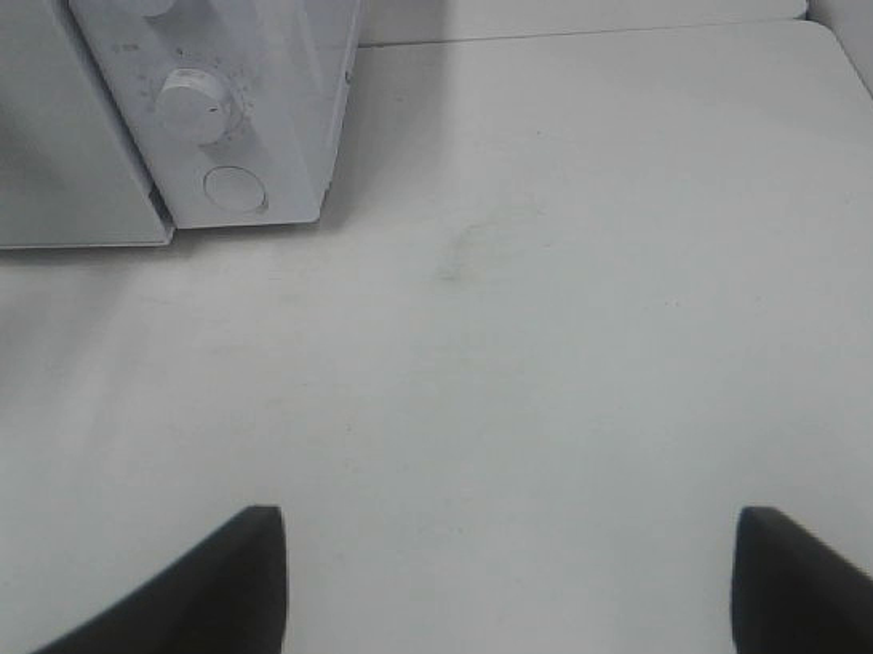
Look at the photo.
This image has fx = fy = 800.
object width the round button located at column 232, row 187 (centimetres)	4
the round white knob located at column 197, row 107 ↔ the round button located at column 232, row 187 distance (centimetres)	7
